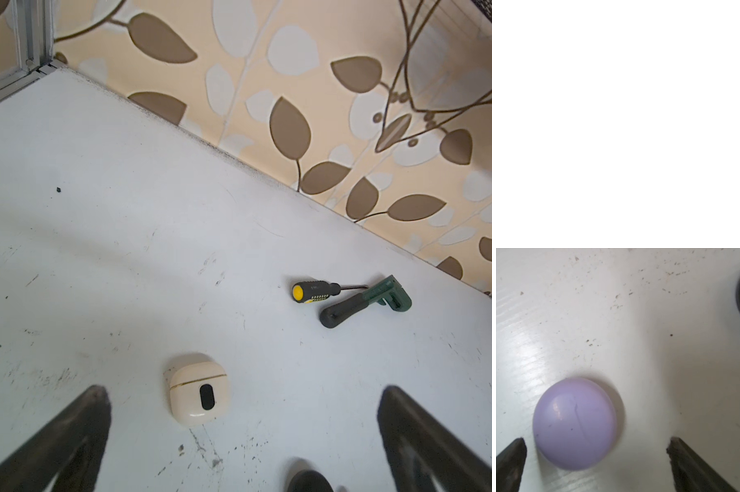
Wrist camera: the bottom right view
[request] Looking at this photo, what's the depth of the shut lilac case seen at 576,424 in m?
[reply] The shut lilac case seen at 576,424 lies at roughly 0.089 m from the camera.
[request] How broad is the shut lilac case seen at 576,424 in m?
[reply] The width of the shut lilac case seen at 576,424 is 0.047 m.
